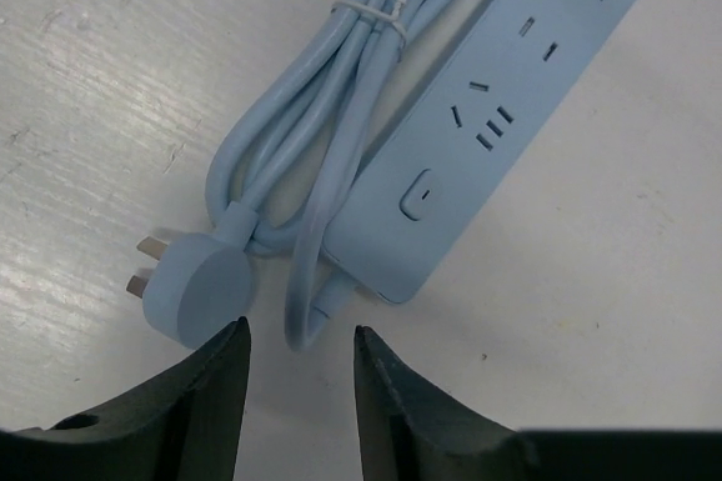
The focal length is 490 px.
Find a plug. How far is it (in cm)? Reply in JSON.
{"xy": [199, 289], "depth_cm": 15.3}
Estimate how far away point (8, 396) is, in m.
0.174
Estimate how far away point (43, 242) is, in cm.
16.8
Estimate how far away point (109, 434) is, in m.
0.066
